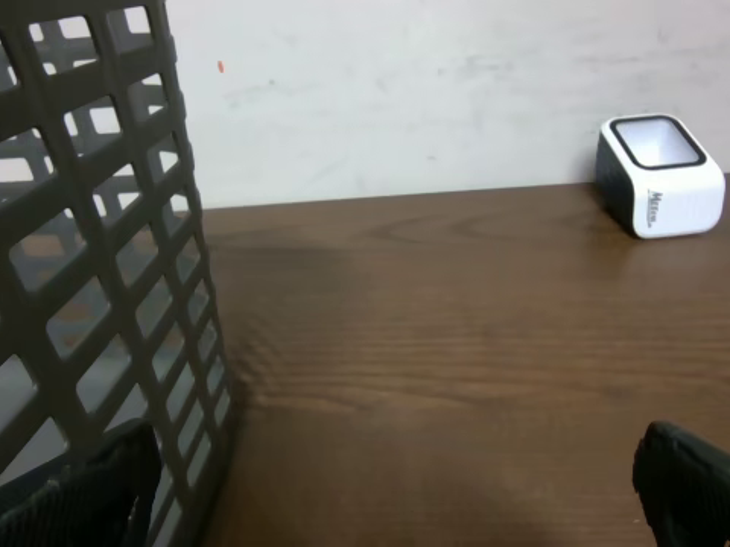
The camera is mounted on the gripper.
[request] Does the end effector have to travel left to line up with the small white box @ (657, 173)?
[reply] No
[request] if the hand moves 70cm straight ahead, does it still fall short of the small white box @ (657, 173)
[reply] No
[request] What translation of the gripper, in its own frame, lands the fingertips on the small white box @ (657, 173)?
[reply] Right: 23.8cm, down: 4.1cm, forward: 37.0cm
